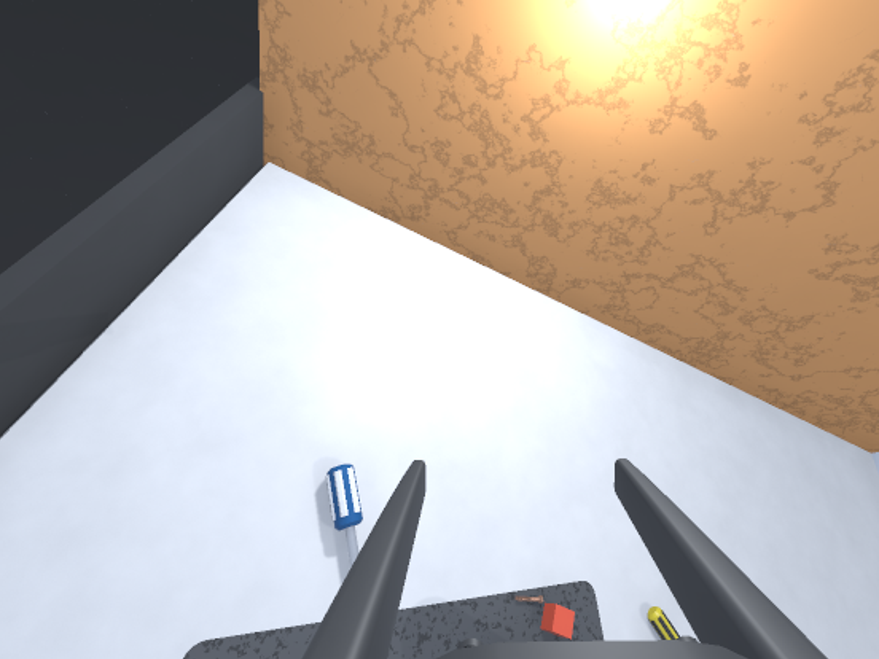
Query: Identify whether the cube is left or right of the gripper in the image.
Result: right
Query: Is the separation between the screwdriver at 346,503 and the tool tip below 50 centimeters? Write 1 for yes and 0 for no.
Result: 1
Query: To aim straight at the cube, how far up or down in the tool frame should the gripper travel? Give it in cm.
Result: 27.5 down
